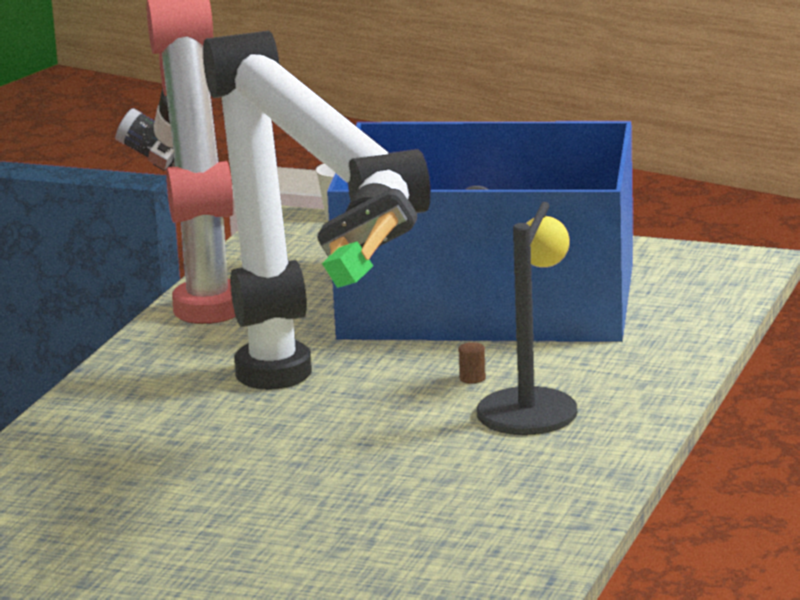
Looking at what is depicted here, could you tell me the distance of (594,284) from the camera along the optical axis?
12.328 feet

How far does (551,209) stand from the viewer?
3.724m

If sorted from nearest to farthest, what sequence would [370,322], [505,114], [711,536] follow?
1. [370,322]
2. [711,536]
3. [505,114]

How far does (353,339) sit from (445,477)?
0.471 m

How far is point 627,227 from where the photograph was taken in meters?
3.891

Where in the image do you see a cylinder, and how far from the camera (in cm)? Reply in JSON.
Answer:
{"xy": [472, 363], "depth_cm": 366.1}

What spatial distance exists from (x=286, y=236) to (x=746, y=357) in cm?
81.8

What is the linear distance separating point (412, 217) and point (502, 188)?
2.464ft

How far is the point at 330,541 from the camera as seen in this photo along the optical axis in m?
3.261

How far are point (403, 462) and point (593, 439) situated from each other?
246 mm

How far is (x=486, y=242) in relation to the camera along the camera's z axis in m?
3.754

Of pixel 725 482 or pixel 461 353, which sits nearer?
pixel 461 353

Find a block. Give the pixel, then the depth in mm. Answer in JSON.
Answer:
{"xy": [347, 264], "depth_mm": 3199}

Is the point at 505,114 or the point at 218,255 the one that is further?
the point at 505,114

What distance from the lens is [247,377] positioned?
3.688 meters

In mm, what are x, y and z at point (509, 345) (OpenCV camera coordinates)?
(151, 63, 3791)

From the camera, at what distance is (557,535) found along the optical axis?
3.249 meters

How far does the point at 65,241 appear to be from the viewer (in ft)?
17.654

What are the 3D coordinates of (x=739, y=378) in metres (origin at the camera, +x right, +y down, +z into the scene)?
(0.726, 0.168, 5.884)
